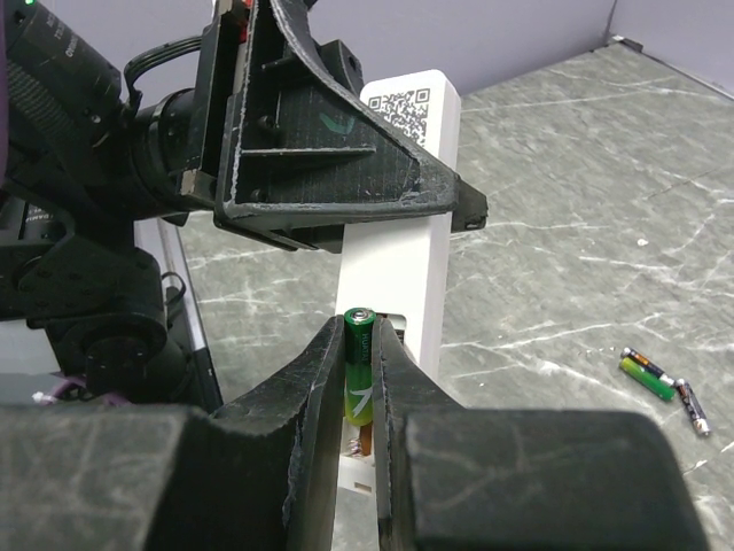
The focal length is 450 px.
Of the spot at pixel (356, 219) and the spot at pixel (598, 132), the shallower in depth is the spot at pixel (356, 219).
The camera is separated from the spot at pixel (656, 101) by 60.2 centimetres.
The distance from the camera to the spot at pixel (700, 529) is 3.0 centimetres.
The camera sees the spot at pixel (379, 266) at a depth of 15.9 centimetres.
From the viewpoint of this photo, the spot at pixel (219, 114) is 17.9 centimetres away.
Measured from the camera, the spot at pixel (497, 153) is 56.2 centimetres away.
